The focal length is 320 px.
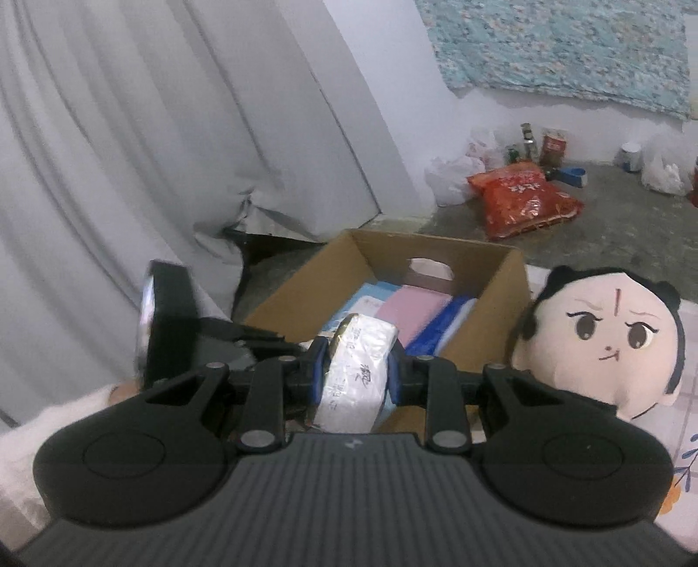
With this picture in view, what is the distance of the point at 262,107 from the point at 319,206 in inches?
23.66

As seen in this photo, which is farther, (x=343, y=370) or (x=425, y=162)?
(x=425, y=162)

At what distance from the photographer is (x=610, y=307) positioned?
0.221 metres

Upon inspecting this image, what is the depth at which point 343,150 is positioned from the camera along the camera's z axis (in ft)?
5.497

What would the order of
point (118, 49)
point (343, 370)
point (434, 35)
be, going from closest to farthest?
point (343, 370) < point (118, 49) < point (434, 35)

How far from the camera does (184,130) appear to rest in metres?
1.269

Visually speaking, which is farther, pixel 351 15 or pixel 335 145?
pixel 335 145

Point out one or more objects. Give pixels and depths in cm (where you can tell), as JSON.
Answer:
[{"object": "box", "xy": [506, 279], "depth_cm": 32.1}, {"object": "silver-white wrapped pack", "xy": [357, 371], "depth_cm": 11.3}, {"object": "grey curtain", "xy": [131, 153], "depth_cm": 112.9}, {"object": "red snack bag", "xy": [524, 201], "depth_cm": 113.4}, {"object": "plush doll", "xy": [607, 336]}]

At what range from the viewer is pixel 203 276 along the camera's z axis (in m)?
1.500

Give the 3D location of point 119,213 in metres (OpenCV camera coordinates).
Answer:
(-0.882, -0.239, 1.008)

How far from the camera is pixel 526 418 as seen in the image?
0.060 meters

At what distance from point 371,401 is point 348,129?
5.541 feet

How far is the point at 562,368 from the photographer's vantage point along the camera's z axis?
0.759 feet

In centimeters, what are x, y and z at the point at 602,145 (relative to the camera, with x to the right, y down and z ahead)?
(121.8, -62.8, 114.0)

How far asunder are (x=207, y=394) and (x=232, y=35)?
1.727 metres

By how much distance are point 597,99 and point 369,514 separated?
66.99 inches

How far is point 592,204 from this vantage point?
108.8 centimetres

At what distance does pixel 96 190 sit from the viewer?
3.092 ft
